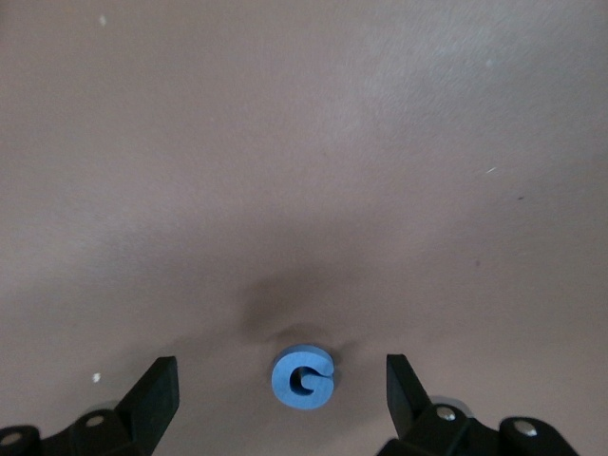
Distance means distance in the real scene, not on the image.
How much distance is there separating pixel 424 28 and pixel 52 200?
0.20 m

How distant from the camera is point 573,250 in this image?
0.17 meters

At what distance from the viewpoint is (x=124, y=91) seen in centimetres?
17.3

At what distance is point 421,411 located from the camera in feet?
0.36

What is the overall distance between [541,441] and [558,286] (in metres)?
0.11

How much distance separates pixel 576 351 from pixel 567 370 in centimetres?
1.1

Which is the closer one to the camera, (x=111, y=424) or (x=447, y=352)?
(x=111, y=424)

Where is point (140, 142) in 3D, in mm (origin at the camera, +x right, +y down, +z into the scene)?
(-80, -42, 176)

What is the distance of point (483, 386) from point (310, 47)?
0.19m

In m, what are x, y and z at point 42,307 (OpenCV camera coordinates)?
(-0.138, 0.041, 0.191)

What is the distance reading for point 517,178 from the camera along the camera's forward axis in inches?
6.74

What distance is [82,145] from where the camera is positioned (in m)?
0.18

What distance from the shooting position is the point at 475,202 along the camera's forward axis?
0.569ft

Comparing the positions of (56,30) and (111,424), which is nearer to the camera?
(111,424)

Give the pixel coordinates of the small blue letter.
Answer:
[301,377]

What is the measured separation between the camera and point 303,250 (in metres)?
0.18

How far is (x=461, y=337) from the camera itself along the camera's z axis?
0.18 meters

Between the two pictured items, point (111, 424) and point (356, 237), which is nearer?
point (111, 424)
